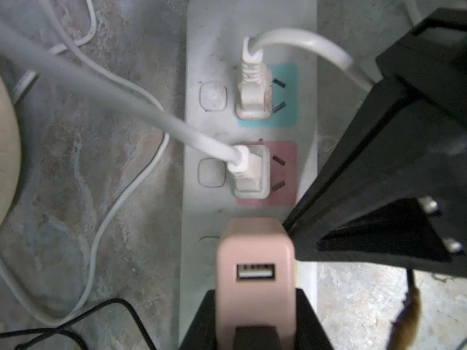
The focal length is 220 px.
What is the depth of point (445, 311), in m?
0.141
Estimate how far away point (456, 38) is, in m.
0.062
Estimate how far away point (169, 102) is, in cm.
15.7
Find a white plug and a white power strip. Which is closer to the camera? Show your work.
White plug: pixel (253, 74), depth ≈ 10.6 cm
White power strip: pixel (225, 16), depth ≈ 12.7 cm
Comparison: 10.6 < 12.7
Closer: white plug
